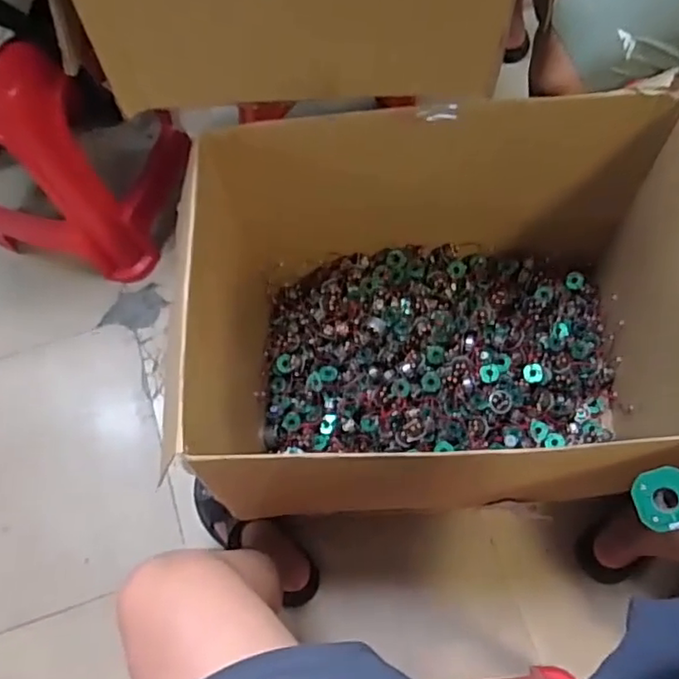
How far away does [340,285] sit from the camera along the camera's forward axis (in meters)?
1.055

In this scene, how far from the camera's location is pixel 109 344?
1.181 metres

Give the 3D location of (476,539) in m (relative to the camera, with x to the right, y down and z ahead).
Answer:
(0.237, 0.346, 0.993)

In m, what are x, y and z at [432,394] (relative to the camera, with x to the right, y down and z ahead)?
(0.159, 0.095, 0.996)

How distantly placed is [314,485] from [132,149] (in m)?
0.995

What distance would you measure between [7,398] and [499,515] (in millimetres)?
948

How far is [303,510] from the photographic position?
2.541 feet

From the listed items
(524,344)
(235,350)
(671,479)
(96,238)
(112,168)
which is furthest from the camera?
(112,168)

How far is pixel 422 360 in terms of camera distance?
1.004 meters

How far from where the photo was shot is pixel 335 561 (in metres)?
0.992

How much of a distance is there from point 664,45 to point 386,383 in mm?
605

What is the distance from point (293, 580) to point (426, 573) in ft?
0.766

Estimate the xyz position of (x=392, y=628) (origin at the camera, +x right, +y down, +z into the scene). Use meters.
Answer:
(0.090, 0.488, 0.967)

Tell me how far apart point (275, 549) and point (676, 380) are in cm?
64.4

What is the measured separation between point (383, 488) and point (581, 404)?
18.00 inches

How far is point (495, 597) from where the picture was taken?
0.963 m

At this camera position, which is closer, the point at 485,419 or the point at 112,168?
the point at 485,419

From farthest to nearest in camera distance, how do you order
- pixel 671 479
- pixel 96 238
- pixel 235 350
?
pixel 96 238
pixel 235 350
pixel 671 479

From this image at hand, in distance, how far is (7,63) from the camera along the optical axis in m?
0.888

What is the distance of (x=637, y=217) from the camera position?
886mm

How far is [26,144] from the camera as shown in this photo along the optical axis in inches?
38.99

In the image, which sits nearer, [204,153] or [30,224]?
[204,153]
